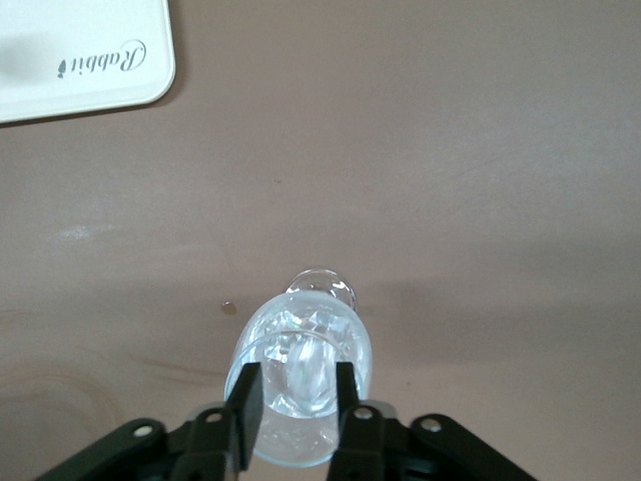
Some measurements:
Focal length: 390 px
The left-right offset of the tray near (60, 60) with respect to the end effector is 9.4 inches to the left.
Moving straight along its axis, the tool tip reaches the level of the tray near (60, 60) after 9.1 inches.
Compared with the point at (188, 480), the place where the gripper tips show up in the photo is higher.
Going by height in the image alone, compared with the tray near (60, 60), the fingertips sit lower.
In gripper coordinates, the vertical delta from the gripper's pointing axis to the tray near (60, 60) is 8.2 inches up.
